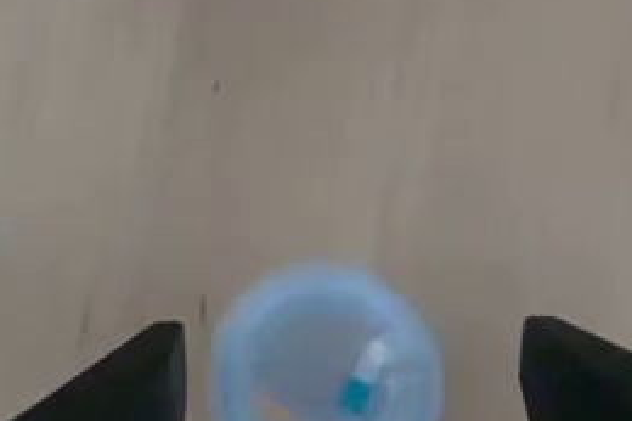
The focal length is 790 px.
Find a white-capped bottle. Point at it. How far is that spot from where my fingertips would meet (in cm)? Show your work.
Where the fingertips would meet: pixel (356, 352), depth ≈ 10.9 cm
White-capped bottle: pixel (326, 385), depth ≈ 15.7 cm
Ahead = object depth − fingertip depth = 15.7 − 10.9 = 4.8 cm
Right of the fingertips ≈ -0.1 cm
Down from the fingertips ≈ 1.5 cm
Total distance = √(ahead² + right² + down²) = √(4.8² + (-0.1)² + 1.5²) = 5.0 cm
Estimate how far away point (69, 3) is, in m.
0.17
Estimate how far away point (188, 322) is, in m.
0.16
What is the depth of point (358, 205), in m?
0.16
